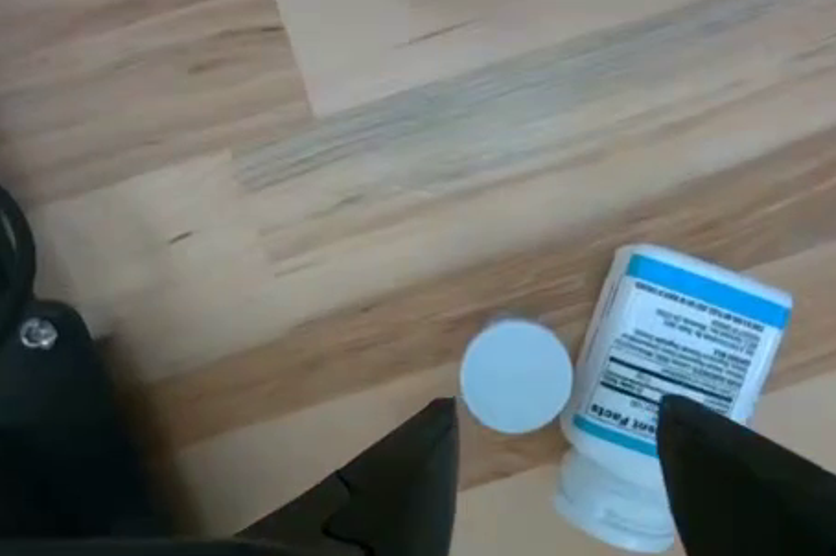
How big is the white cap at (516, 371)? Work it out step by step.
Physical span ≈ 2.7 cm
Edges: (516, 319), (516, 433)
Span in pixels = 433 - 319 = 114 px
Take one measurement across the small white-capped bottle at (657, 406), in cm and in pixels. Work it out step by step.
Physical span ≈ 8.4 cm
Edges: (609, 543), (709, 264)
Span in pixels = √((709 - 609)² + (543 - 264)²) = 296 px
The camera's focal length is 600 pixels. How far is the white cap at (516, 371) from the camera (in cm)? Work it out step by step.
Distance = focal length · physical span / span in pixels = 600 · 2.7 / 114 = 14.2 cm
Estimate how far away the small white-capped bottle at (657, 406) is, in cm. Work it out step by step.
Distance = focal length · physical span / span in pixels = 600 · 8.4 / 296 = 17.0 cm
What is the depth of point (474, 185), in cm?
19.5
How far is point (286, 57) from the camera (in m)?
0.188
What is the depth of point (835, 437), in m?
0.210
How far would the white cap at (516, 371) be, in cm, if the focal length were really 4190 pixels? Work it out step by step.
Distance = focal length · physical span / span in pixels = 4190 · 2.7 / 114 = 99.2 cm
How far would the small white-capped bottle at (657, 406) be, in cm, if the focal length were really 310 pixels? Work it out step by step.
Distance = focal length · physical span / span in pixels = 310 · 8.4 / 296 = 8.8 cm
